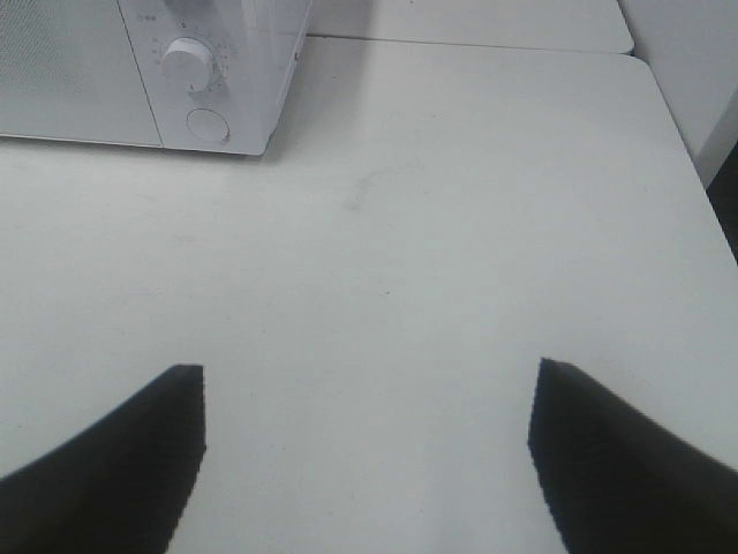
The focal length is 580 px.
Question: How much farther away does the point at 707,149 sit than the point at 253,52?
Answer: Something like 3.8 in.

